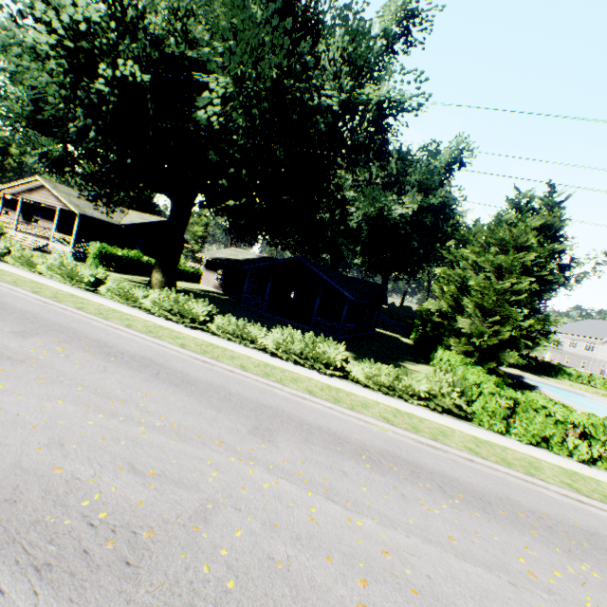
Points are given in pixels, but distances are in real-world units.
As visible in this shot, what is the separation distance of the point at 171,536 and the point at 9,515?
194cm

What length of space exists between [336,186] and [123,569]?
57.4 ft

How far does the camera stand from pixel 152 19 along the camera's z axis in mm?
15164

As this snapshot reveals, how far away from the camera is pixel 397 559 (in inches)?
183

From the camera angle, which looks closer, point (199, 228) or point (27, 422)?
point (27, 422)

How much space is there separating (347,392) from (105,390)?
7934 mm

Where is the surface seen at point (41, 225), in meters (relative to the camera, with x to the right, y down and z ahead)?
(-30.76, -9.18, 35.59)

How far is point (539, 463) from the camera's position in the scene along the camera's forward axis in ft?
32.2

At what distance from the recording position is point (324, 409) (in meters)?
9.75

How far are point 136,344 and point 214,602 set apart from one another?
30.3 ft

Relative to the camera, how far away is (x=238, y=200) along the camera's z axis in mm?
17516

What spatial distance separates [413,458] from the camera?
8047mm

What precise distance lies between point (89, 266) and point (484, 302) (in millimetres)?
25615

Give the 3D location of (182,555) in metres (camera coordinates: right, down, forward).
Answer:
(-1.52, 3.17, 3.82)

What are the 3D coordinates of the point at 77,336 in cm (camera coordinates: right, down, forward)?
(-758, 110, 1016)

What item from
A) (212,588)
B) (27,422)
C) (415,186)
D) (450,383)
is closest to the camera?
(212,588)

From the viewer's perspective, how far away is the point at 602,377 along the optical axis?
45.1 m

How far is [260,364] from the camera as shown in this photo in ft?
39.9

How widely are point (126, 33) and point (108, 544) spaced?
19.6m

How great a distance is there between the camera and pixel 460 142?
3572cm

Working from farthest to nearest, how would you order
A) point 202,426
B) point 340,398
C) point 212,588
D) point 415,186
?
1. point 415,186
2. point 340,398
3. point 202,426
4. point 212,588

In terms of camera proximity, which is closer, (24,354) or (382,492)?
(382,492)

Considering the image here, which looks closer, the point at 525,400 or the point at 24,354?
the point at 24,354
